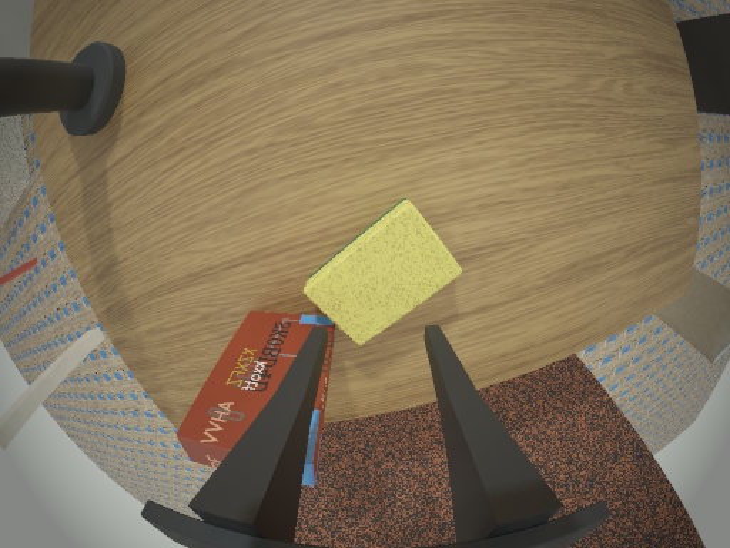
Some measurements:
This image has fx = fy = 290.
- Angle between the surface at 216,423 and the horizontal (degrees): 90
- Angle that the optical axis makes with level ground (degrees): 67
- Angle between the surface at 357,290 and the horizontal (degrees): 0
